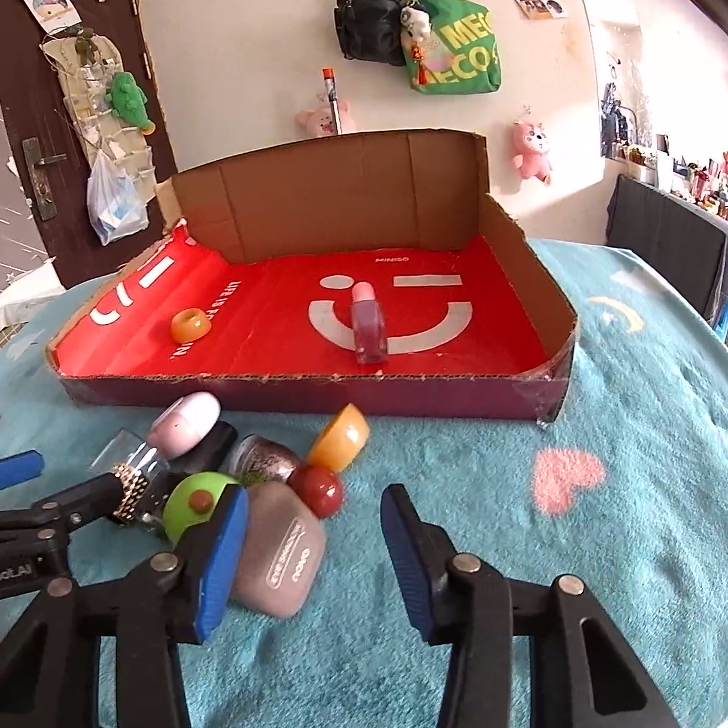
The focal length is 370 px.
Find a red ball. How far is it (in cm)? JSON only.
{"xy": [318, 486], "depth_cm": 16.3}
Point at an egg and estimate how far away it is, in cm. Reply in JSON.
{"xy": [192, 415], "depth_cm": 19.4}
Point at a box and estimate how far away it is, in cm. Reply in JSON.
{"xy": [398, 210], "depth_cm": 35.0}
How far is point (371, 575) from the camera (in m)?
0.146
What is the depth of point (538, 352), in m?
0.191
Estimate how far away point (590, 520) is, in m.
0.134
